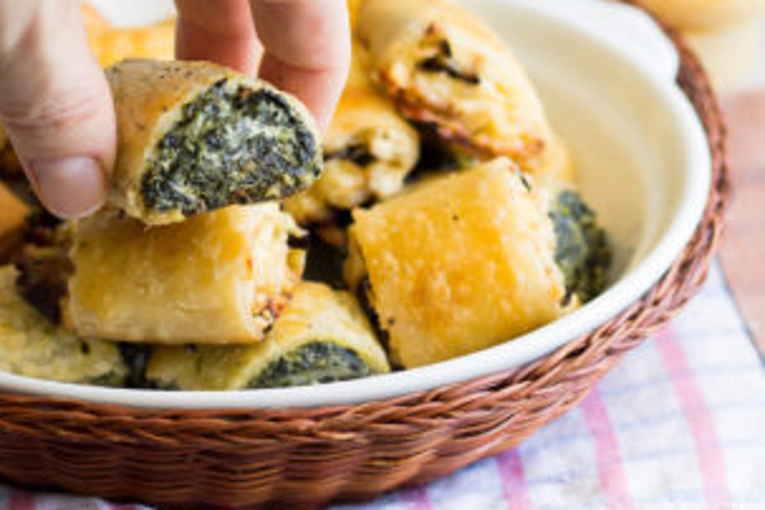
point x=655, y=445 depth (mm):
488
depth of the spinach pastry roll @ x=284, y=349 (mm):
455
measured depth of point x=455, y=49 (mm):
504
